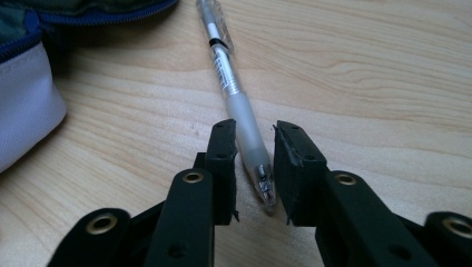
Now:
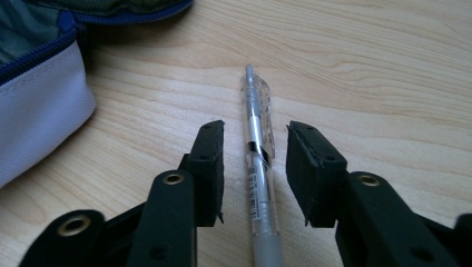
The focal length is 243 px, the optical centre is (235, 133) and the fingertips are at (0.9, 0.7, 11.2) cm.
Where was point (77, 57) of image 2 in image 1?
[43, 58]
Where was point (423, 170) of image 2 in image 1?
[432, 185]
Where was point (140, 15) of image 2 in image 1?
[114, 14]
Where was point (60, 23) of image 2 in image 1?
[26, 25]
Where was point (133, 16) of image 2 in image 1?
[104, 15]
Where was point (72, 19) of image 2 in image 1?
[37, 19]
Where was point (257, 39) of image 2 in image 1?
[246, 38]
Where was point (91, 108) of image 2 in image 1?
[61, 115]
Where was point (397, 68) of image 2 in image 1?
[402, 67]
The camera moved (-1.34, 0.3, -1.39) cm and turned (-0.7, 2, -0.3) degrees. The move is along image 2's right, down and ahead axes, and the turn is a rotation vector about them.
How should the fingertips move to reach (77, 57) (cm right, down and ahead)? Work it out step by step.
Same point in image 1: (43, 58)
Lens distortion: small
Without the rotation = (43, 58) rotated by (0.7, -2, 0.3) degrees = (28, 51)
Disparity in x = 28 - 77 = -49 px
Pixels from centre = 28 - 235 = -207 px
Depth = (focal length * move right - pixels from centre * move ahead) / disparity = (243 * (-1.34) - (-207) * (-1.39)) / (-49) = (-325.62 - 287.73) / (-49) = -613.35 / (-49) = 12.5 cm
Right of the camera = (x - centre x) * depth / focal length = (77 - 235) * 12.5 / 243 = -8.1 cm
Down from the camera = (y - centre y) * depth / focal length = (57 - 133) * 12.5 / 243 = -3.9 cm
Offset = (right, down, depth) - fingertips = (-8.1, -3.9, 12.5) - (0.9, 0.7, 11.2) = (-9.0, -4.6, 1.3) cm
Would closing now pinch that exact spot? no
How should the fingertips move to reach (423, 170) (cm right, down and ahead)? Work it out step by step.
Same point in image 1: (432, 185)
Lens distortion: small
Without the rotation = (432, 185) rotated by (0.7, -2, 0.3) degrees = (418, 182)
Disparity in y = 182 - 170 = 12 px
Pixels from centre = 182 - 133 = 49 px
Depth = (focal length * move down - pixels from centre * move ahead) / disparity = (243 * 0.3 - 49 * (-1.39)) / 12 = (72.9 - (-68.11)) / 12 = 141.01 / 12 = 11.8 cm
Right of the camera = (x - centre x) * depth / focal length = (423 - 235) * 11.8 / 243 = 9.1 cm
Down from the camera = (y - centre y) * depth / focal length = (170 - 133) * 11.8 / 243 = 1.8 cm
Offset = (right, down, depth) - fingertips = (9.1, 1.8, 11.8) - (0.9, 0.7, 11.2) = (8.2, 1.1, 0.6) cm
Would closing now pinch that exact spot? no
